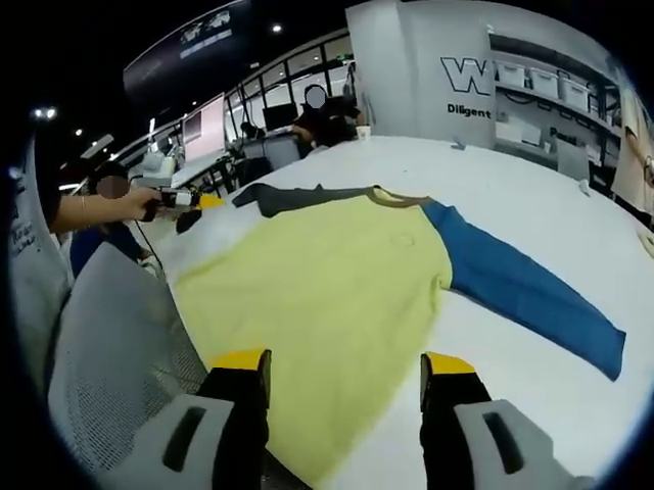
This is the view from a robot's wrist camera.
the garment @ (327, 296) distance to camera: 24.6cm
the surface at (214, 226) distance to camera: 47.3cm
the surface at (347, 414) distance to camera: 14.1cm
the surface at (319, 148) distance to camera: 201.1cm
